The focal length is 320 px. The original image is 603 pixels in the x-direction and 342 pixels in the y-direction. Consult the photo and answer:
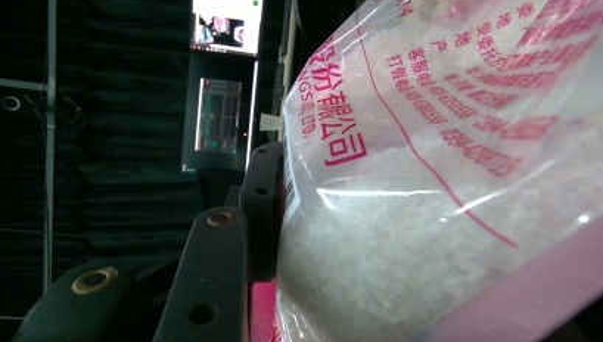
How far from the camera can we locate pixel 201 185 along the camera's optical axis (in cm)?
175.2

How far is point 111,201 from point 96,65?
836mm

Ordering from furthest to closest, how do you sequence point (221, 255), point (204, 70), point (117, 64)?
point (117, 64) → point (204, 70) → point (221, 255)

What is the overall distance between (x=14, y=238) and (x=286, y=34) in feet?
7.029

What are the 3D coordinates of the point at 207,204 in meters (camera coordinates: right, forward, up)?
(-0.544, 1.842, -0.191)

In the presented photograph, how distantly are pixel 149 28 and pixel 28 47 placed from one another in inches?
28.37

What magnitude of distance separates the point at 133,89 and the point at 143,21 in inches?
16.10

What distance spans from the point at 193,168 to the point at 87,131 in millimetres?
833

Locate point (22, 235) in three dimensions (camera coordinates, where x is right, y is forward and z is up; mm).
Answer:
(-1780, 2021, -410)

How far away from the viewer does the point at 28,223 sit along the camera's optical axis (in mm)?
2013

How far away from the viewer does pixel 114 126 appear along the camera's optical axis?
6.434 feet

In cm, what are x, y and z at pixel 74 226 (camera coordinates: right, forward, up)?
(-144.8, 202.0, -35.3)

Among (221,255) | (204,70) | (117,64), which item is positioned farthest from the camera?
(117,64)

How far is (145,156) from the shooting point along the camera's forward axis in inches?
78.44

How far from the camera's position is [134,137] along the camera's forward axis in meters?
1.976

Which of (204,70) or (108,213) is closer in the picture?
(204,70)

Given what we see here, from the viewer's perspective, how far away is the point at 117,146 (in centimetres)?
197.6

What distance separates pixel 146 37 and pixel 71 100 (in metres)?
0.601

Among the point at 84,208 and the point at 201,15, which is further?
the point at 84,208

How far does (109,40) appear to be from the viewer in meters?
1.908

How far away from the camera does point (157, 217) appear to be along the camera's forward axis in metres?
2.036

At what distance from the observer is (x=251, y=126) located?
166.8cm

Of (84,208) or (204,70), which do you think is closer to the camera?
(204,70)
